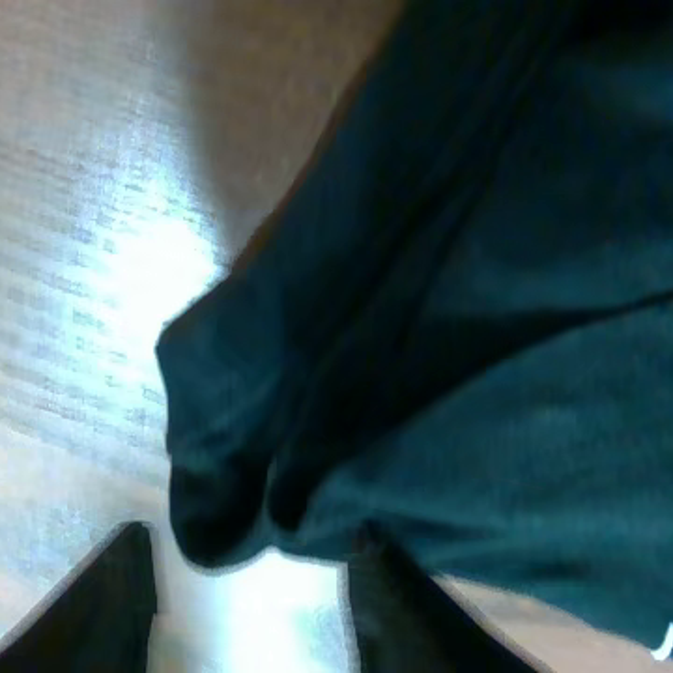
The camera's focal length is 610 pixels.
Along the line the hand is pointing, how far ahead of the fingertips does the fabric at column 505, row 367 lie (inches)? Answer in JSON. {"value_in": 1.4}
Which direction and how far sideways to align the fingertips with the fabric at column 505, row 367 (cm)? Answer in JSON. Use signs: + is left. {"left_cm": -5.2}
